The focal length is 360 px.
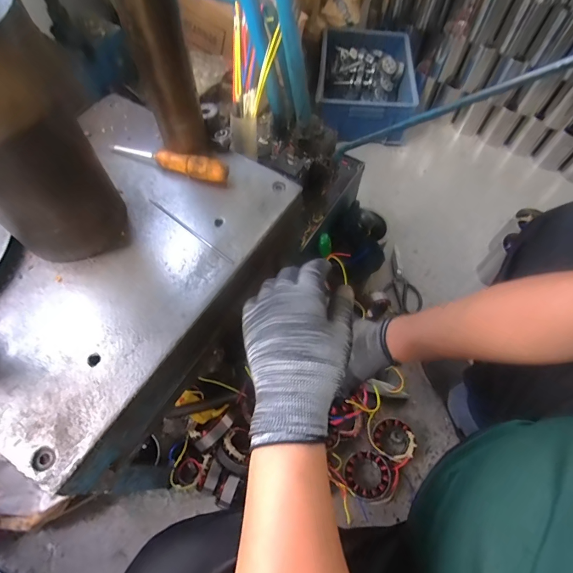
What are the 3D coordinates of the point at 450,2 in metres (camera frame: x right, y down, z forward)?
(0.510, -0.883, 1.121)

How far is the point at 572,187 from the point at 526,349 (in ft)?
3.304

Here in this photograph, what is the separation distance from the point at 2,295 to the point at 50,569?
56.2 cm

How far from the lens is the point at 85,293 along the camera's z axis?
0.437 meters

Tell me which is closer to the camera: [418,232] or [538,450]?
[538,450]

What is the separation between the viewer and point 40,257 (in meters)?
0.452

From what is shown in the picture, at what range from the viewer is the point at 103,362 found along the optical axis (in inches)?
15.70

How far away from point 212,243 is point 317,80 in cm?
90.9

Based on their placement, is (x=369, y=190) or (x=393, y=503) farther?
(x=369, y=190)

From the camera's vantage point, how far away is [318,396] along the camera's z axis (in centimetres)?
30.1

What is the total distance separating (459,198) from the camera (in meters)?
1.136

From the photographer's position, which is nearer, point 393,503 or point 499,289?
point 499,289

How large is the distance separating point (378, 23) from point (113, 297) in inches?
54.65

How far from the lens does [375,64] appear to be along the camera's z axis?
3.768ft

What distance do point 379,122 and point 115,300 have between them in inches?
37.70

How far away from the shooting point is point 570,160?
1065 millimetres

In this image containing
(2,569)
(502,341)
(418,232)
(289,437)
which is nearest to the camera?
(289,437)

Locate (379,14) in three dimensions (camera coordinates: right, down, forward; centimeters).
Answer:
(32.8, -95.5, 126.8)

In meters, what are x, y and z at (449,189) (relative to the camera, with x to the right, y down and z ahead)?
(0.516, -0.308, 1.143)

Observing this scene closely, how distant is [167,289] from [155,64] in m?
0.260

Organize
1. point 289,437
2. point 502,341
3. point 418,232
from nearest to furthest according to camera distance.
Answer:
point 289,437 < point 502,341 < point 418,232

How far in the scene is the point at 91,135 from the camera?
21.98 inches

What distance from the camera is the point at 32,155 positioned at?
0.343 meters
